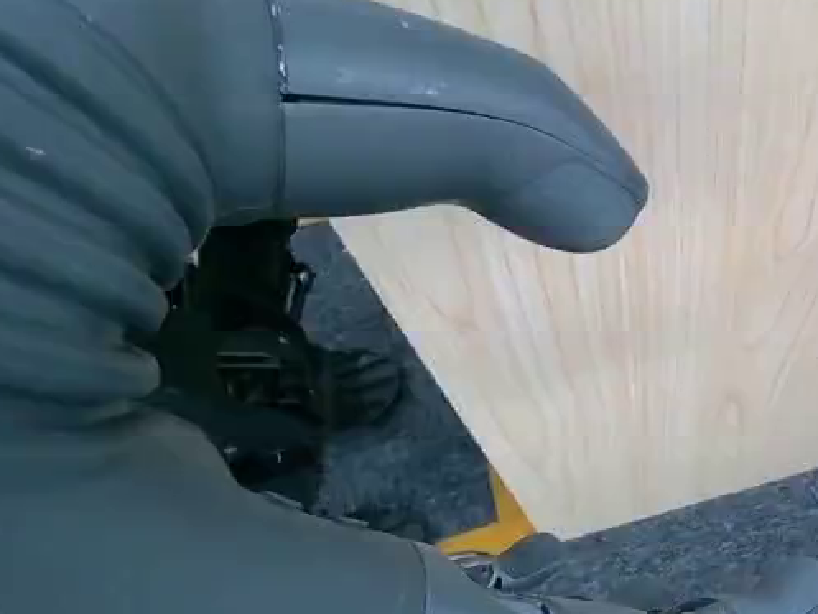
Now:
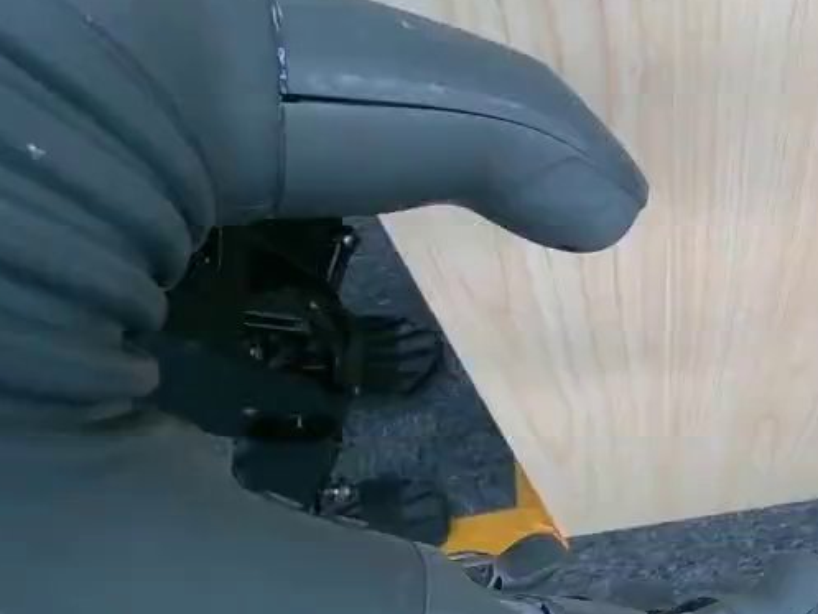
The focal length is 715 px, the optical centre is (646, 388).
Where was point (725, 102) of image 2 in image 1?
[656, 106]
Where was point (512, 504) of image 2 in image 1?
[492, 519]
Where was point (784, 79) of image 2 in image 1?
[708, 80]
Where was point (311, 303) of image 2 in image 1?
[280, 338]
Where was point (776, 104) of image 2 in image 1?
[703, 103]
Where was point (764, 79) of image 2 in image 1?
[690, 81]
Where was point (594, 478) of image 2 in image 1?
[572, 480]
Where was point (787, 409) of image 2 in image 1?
[749, 390]
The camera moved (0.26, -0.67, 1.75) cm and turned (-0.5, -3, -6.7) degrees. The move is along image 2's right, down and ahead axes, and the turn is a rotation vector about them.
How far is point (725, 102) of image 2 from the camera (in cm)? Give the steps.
Same point in image 1: (656, 106)
Lens distortion: small
Corrected for the turn = (656, 106) rotated by (0.5, 3, 6.7) degrees = (727, 103)
Disparity in x = 727 - 725 = 2 px, too small to triangulate
Depth ~ 21.2 cm
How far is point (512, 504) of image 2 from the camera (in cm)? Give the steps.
Same point in image 1: (492, 519)
Lens distortion: small
Corrected for the turn = (492, 519) rotated by (0.5, 3, 6.7) degrees = (517, 495)
Disparity in y = 495 - 504 = -9 px, too small to triangulate
Depth ~ 76.4 cm
